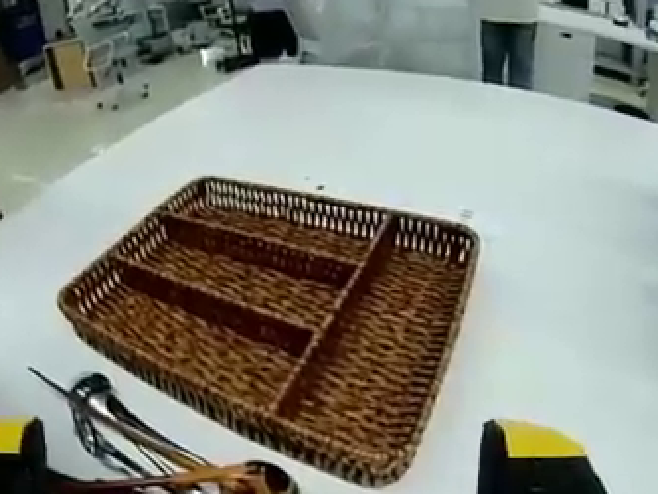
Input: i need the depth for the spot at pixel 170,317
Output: approximately 38.5 centimetres
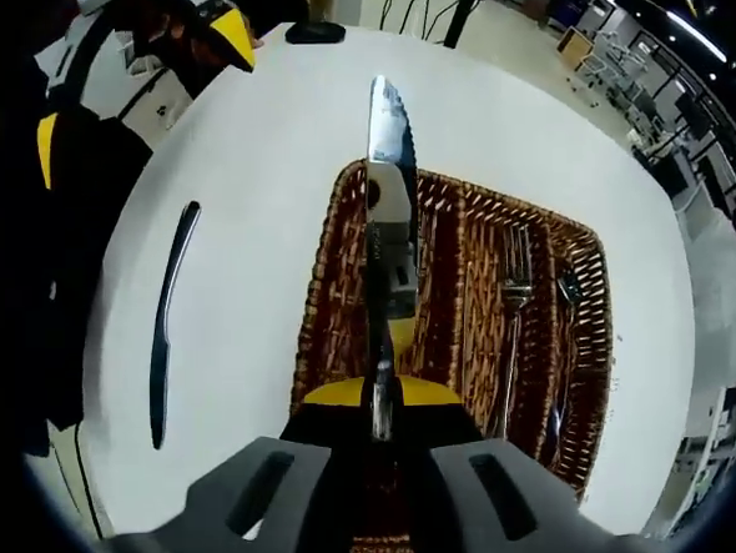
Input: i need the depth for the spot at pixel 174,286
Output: approximately 17.8 centimetres
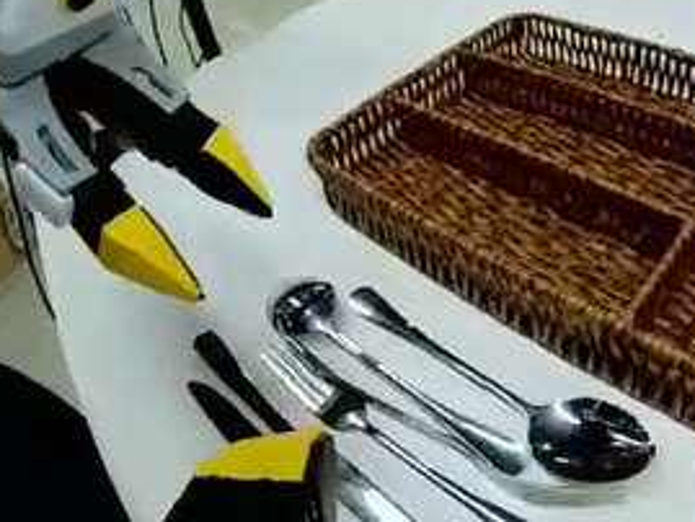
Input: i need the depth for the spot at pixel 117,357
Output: approximately 37.8 centimetres
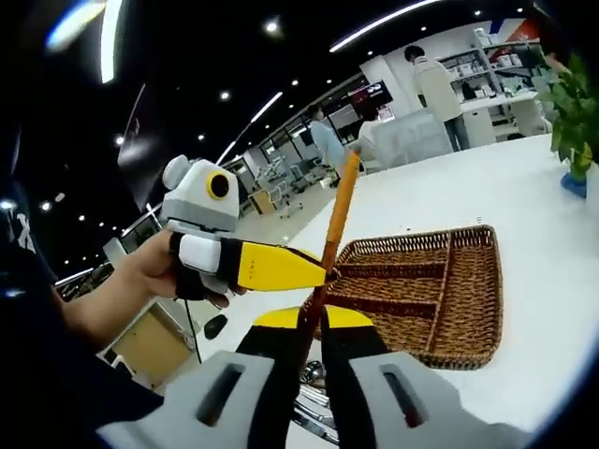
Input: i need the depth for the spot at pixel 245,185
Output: approximately 595.9 centimetres
